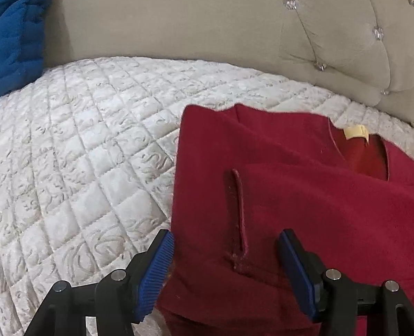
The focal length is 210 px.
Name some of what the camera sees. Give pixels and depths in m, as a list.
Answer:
- yellow neck label (356,132): 0.203 m
- tufted beige headboard (226,14): 0.265 m
- dark red garment (330,222): 0.116 m
- quilted white bedspread (53,170): 0.164 m

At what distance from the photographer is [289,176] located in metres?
0.14

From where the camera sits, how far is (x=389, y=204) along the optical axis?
125 millimetres

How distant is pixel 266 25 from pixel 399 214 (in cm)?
30.4

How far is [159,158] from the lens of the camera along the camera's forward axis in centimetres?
18.2

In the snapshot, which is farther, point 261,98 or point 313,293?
point 261,98

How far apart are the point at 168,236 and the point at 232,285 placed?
0.04 metres

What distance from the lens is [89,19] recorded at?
285mm

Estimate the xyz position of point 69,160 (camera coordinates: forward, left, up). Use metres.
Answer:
(0.173, 0.132, 0.009)

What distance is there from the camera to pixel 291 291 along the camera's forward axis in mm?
96

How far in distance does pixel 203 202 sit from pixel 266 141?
67 mm

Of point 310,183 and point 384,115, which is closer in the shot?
point 310,183

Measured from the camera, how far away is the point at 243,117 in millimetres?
187

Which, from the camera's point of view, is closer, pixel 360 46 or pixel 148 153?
pixel 148 153

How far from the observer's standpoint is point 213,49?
30.9cm

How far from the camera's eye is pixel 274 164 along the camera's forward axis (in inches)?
5.74

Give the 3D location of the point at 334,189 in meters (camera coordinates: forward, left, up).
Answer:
(0.133, -0.092, -0.015)

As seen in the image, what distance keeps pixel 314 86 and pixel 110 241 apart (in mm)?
359
